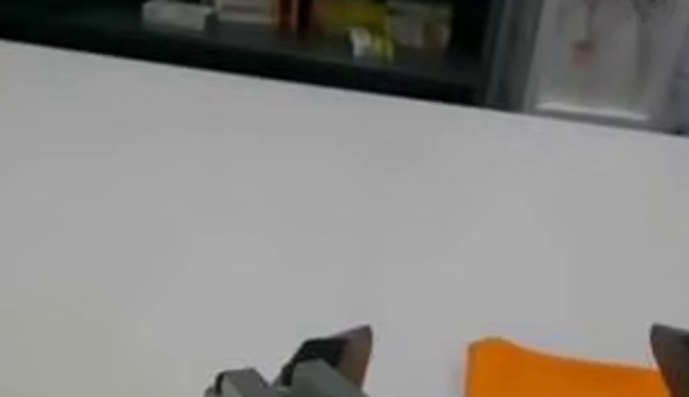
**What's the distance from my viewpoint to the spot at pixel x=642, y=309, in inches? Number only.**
14.8

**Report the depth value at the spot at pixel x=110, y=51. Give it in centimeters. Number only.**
163.5

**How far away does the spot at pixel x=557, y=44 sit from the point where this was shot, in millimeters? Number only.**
1424

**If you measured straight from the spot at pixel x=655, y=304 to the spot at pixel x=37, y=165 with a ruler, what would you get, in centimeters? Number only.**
35.0

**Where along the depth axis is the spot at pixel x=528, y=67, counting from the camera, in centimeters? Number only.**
146.3

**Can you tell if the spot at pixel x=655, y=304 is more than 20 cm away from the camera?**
yes

